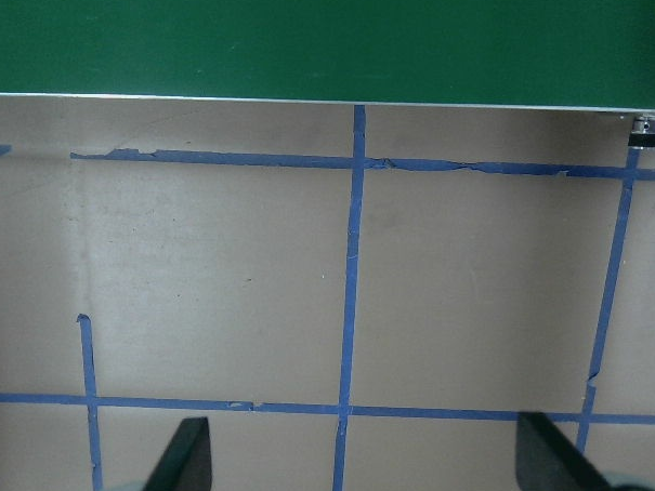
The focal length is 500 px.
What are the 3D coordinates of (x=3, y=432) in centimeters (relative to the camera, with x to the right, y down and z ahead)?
(-32.7, 18.9, 50.4)

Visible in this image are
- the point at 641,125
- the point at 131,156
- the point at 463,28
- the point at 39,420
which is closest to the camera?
the point at 463,28

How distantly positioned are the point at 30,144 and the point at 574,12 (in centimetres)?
44.4

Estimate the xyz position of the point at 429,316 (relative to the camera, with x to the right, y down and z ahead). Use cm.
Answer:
(9.6, 6.7, 47.6)

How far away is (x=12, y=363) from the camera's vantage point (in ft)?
1.592

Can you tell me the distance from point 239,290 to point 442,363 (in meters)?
0.207

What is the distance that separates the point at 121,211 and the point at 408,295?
27.2 cm

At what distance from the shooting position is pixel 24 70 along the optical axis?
0.349 m

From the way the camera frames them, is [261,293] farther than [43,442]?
No

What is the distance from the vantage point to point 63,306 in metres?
0.471

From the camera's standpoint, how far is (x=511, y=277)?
0.467m

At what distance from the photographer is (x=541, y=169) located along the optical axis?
1.455ft

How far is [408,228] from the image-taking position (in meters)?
0.456

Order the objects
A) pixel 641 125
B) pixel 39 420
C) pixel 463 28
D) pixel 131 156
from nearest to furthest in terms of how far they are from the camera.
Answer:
pixel 463 28 < pixel 641 125 < pixel 131 156 < pixel 39 420

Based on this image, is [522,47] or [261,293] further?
[261,293]

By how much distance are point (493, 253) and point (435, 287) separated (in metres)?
0.060

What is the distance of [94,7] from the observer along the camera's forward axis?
1.129 ft

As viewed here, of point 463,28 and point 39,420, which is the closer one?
point 463,28

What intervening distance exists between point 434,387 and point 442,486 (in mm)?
113

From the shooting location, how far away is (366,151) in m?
0.439

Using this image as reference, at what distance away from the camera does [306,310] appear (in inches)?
18.66

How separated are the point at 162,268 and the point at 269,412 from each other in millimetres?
176

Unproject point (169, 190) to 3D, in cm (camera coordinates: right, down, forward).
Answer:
(-14.0, -4.9, 44.6)
